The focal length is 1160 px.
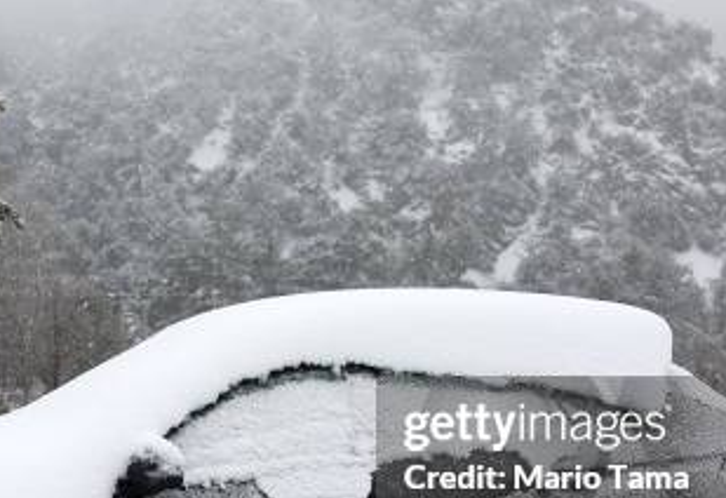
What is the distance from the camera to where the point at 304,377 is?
4.79 meters

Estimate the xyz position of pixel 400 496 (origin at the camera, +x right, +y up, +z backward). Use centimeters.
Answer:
(15, -100, -469)

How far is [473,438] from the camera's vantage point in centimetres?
490

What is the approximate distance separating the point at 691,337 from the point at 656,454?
7858 centimetres

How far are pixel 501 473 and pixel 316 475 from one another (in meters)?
0.80

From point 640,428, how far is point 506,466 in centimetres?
65

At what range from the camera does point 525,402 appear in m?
5.00

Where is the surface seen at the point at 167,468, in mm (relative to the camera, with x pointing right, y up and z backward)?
(-740, -836, -4336)

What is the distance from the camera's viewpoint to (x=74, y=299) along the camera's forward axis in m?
56.1

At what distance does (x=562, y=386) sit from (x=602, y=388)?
20 cm

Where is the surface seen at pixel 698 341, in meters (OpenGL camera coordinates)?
(21.48, -6.01, -76.84)

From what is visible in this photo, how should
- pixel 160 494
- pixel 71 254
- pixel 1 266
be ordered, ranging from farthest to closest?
pixel 71 254 > pixel 1 266 > pixel 160 494

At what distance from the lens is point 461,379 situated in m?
4.96

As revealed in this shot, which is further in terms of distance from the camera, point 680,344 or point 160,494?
point 680,344

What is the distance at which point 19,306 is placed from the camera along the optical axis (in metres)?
53.3

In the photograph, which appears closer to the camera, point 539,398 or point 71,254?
point 539,398

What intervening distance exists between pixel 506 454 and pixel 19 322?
166ft

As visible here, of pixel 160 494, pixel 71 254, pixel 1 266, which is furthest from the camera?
pixel 71 254

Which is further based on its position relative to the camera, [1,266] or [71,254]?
[71,254]

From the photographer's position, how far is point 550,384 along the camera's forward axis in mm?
5060

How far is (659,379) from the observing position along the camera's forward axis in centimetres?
528

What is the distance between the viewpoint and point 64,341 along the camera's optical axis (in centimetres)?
5335

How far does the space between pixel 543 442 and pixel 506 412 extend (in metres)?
0.20
